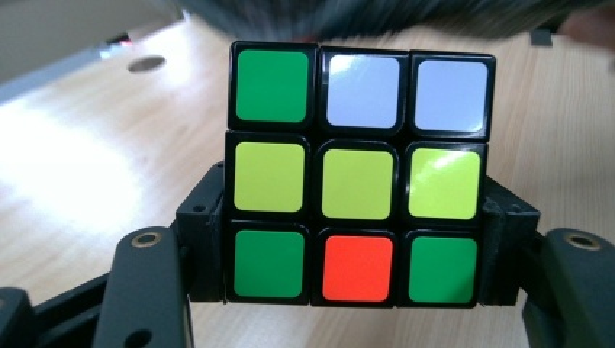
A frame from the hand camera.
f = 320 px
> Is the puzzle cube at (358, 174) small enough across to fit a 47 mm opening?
no
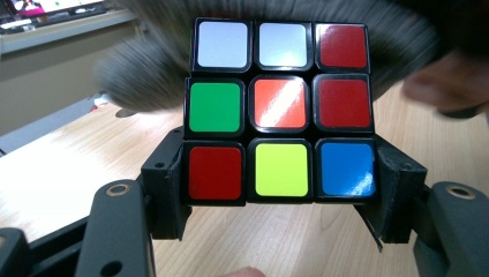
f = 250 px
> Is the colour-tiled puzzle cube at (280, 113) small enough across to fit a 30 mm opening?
no
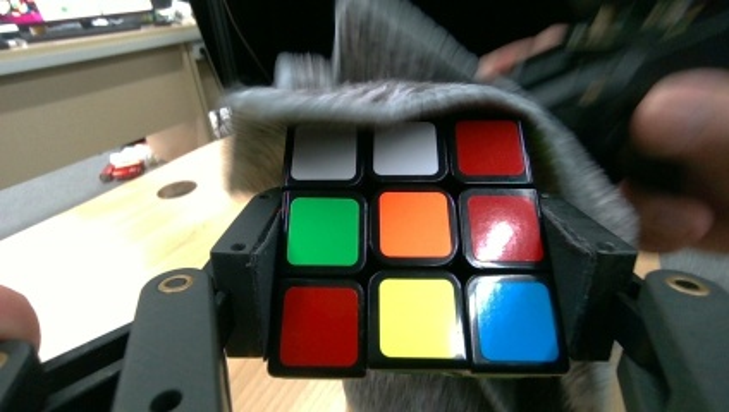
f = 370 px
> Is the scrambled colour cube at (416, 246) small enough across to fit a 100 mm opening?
yes
